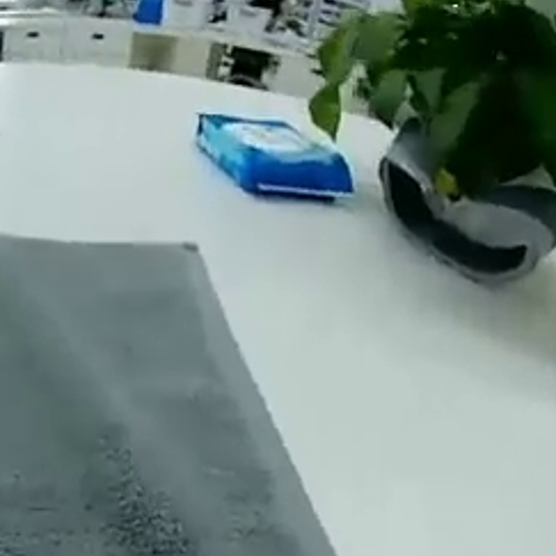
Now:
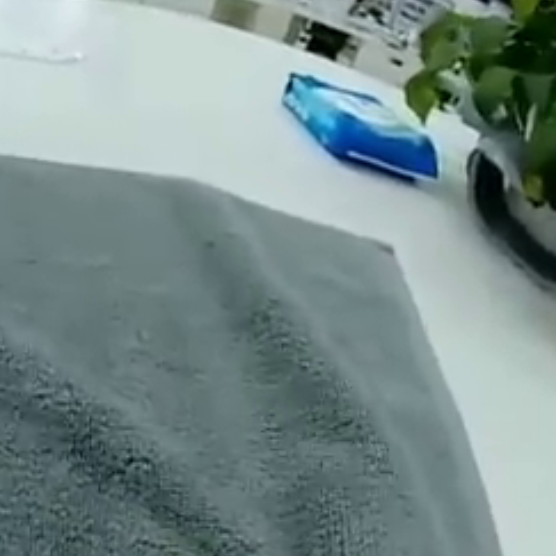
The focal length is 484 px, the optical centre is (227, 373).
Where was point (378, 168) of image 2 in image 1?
[292, 194]
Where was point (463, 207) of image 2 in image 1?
[383, 216]
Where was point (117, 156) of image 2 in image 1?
[38, 235]
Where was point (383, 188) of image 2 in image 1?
[298, 215]
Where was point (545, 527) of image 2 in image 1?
[487, 518]
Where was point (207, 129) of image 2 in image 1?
[122, 189]
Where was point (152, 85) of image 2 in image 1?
[68, 152]
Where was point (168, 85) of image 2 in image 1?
[84, 149]
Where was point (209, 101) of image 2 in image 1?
[124, 158]
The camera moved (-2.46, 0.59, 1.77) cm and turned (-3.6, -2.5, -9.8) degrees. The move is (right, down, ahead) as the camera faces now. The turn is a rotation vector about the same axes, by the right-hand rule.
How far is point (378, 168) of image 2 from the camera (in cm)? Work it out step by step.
Same point in image 1: (292, 194)
Lens distortion: too large to triangulate
Estimated depth ≈ 39.3 cm
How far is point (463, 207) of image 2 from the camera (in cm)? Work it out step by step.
Same point in image 1: (383, 216)
Lens distortion: too large to triangulate
Estimated depth ≈ 40.3 cm
